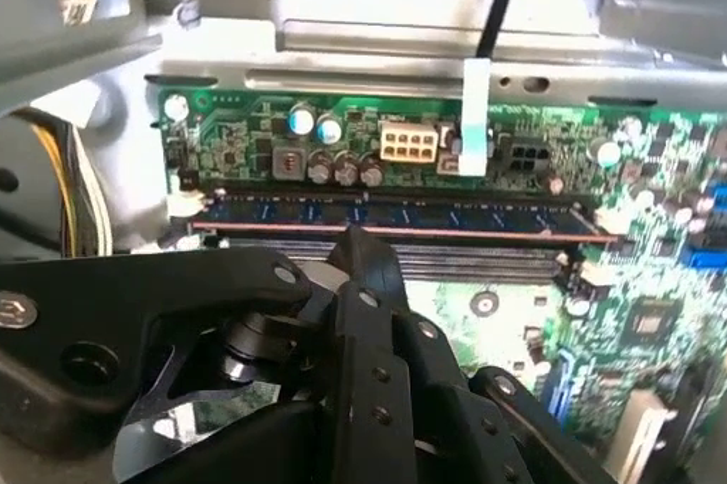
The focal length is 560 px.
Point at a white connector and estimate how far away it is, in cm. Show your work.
Location: (409, 145)
Edge pixels: (379, 141), (437, 144)
Size in the image = √((437 − 379)² + (144 − 141)²) = 58 px
True size ≈ 1.9 cm
Distance from the camera = focal length × true size ÷ size in the image = 560 × 1.9 ÷ 58 = 18.3 cm
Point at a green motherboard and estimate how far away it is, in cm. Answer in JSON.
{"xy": [629, 220], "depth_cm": 21.2}
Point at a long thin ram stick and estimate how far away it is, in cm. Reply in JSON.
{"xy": [388, 217], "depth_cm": 18.4}
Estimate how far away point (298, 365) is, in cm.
11.0
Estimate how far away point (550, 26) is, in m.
0.194
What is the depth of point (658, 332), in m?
0.238
